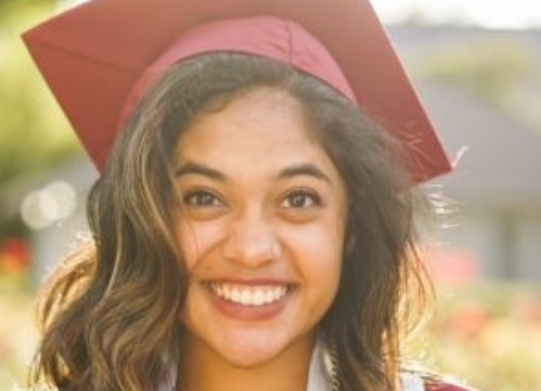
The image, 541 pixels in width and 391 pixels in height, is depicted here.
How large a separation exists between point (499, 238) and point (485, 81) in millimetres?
19359

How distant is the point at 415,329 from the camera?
2.16 metres

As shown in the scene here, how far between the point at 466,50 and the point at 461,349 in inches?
1393

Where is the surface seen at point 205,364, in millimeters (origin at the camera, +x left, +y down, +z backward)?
(86, 223, -2114)

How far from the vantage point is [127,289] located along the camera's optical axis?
78.8 inches

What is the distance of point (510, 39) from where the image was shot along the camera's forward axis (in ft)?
150

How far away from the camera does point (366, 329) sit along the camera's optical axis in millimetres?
2047

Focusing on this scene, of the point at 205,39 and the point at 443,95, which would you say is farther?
the point at 443,95

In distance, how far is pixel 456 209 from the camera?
228cm

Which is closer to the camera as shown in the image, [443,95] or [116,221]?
[116,221]

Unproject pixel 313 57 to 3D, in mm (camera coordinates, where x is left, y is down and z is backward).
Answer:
(-54, -174, -2025)

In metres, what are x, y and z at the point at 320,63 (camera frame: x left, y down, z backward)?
(-0.06, -0.17, -2.02)

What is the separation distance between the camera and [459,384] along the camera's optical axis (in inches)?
80.6

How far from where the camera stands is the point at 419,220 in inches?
88.1

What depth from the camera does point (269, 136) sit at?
6.43 feet

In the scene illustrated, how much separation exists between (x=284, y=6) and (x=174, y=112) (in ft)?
0.71

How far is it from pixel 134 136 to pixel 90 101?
194mm

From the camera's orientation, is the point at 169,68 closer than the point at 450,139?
Yes

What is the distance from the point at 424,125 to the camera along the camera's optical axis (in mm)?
2097

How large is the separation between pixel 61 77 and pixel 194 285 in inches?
13.7

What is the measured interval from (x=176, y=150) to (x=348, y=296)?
12.2 inches
